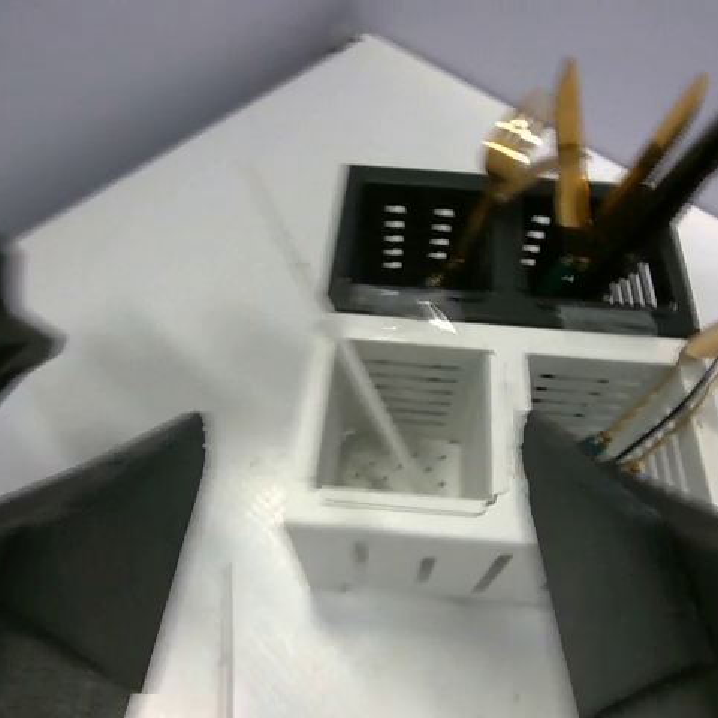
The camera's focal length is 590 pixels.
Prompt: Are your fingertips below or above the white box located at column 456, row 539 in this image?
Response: Above

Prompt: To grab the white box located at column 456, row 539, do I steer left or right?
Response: Right

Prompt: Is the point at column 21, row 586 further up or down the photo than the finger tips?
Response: Down

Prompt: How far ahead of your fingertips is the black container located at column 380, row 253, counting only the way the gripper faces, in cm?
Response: Approx. 21 centimeters

